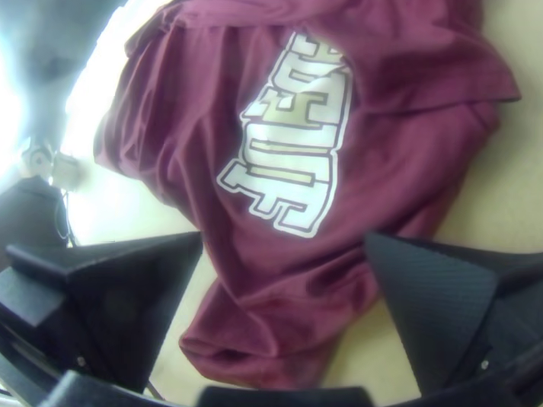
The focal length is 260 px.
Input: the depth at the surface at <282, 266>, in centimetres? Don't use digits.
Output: sixteen centimetres
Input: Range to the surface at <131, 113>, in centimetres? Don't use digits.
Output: thirty-three centimetres
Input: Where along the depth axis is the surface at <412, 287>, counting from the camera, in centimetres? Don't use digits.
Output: seven centimetres
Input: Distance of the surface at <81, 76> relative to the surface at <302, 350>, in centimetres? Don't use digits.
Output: one hundred thirteen centimetres
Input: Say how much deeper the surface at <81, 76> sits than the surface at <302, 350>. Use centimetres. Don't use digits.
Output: fifty-nine centimetres
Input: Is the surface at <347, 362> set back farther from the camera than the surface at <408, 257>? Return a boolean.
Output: true
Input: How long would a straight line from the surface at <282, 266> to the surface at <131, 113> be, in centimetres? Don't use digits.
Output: thirty-two centimetres
